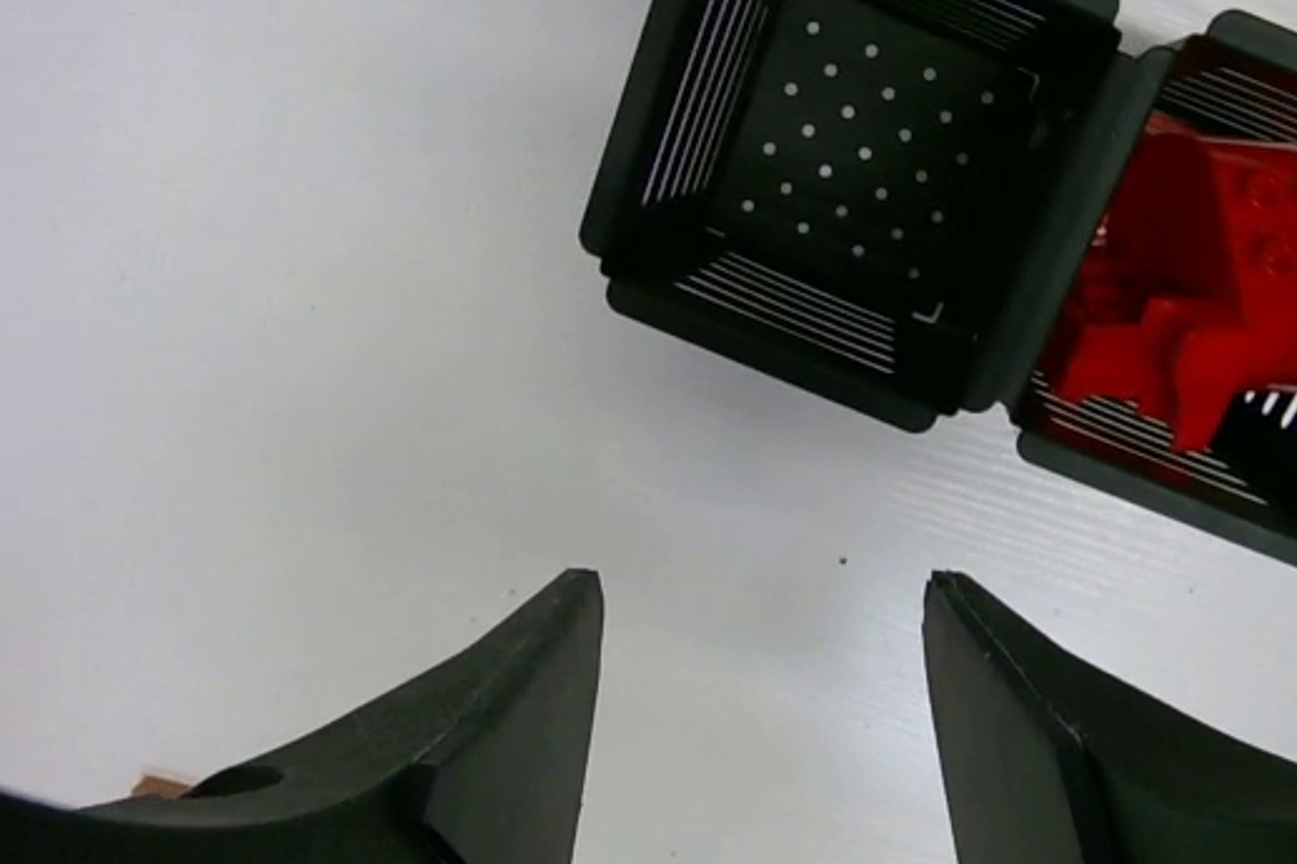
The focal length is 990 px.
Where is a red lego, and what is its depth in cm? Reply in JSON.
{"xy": [1208, 296], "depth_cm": 22.1}
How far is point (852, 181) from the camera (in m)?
0.282
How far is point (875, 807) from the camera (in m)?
0.342
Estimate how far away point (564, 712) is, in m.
0.120
